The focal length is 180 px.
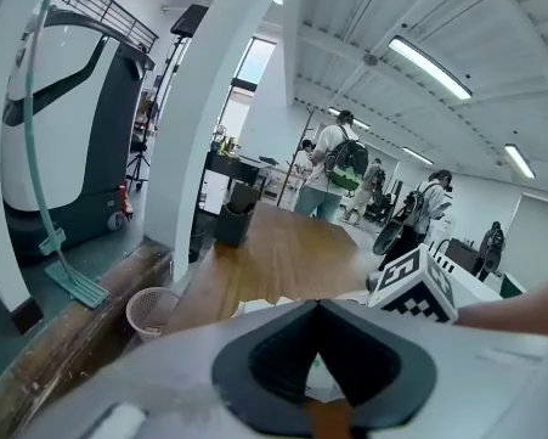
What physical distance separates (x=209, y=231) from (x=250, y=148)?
13.390 feet

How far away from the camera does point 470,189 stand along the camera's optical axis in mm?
2806

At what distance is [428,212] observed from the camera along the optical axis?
145.2 cm

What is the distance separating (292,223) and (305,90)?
13.872 ft

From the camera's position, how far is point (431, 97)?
1748mm

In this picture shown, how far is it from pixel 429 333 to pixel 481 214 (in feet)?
16.588

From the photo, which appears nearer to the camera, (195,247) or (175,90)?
(175,90)

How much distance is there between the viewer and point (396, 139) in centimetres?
347.5

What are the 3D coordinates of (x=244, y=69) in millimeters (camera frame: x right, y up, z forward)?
(-1155, 4833, 5013)

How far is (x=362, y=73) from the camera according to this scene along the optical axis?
2247 mm

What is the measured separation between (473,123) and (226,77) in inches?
143.90

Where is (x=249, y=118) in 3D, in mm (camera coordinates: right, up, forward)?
(-819, 3018, 5144)

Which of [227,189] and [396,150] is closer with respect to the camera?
[227,189]

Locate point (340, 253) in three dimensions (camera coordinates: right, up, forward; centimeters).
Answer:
(26.4, -14.0, 69.9)

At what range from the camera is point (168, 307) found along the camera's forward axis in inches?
33.71

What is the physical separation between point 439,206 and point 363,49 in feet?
7.538

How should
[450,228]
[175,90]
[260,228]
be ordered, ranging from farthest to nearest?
[450,228] > [175,90] > [260,228]

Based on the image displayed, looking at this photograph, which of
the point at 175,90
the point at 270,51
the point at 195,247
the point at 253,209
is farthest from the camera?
the point at 270,51

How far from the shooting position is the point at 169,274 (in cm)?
111.4

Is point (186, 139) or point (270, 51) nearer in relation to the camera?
point (186, 139)

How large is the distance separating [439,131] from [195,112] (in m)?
4.314

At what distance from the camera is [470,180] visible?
2.810m

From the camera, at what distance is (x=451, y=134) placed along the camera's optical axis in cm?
236.6
